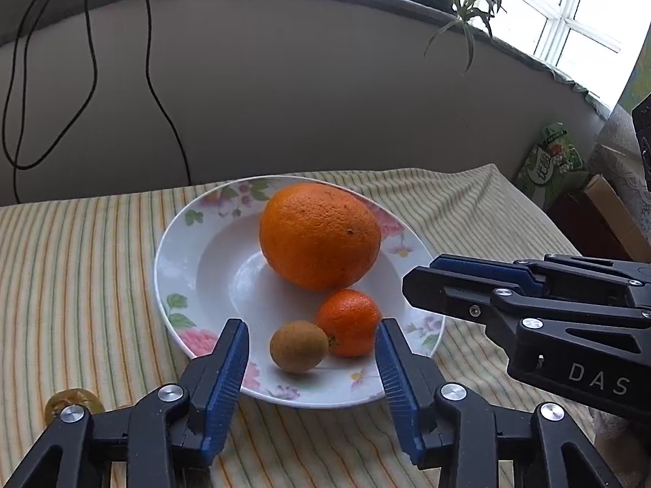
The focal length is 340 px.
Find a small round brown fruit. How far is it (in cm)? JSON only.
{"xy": [298, 345], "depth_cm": 15.2}
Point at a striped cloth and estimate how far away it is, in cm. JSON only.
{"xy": [38, 297], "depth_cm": 17.1}
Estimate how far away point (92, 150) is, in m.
0.34
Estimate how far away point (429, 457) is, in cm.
6.2
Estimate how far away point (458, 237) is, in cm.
31.2
